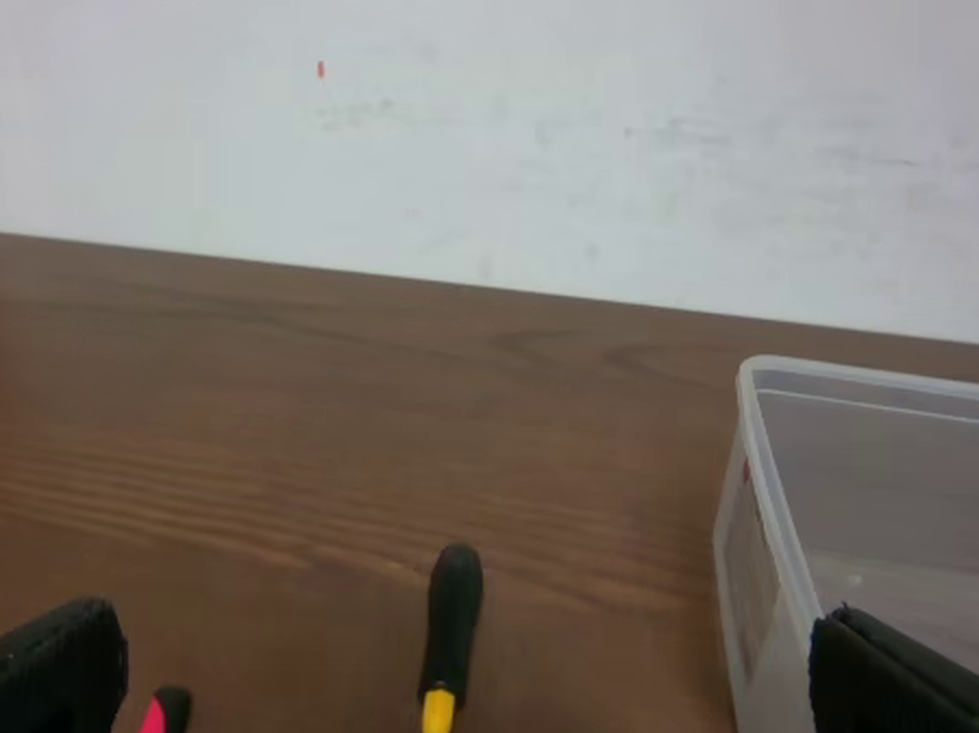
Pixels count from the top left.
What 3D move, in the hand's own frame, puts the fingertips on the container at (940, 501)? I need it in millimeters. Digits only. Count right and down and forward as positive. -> (221, 119, 203)
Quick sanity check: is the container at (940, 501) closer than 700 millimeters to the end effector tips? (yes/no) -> yes
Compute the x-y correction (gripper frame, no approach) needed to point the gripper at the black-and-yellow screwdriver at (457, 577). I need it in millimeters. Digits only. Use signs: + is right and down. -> (-6, 144)
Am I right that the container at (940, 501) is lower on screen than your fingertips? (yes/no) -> no
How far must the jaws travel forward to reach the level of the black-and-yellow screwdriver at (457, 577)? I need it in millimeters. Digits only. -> 180
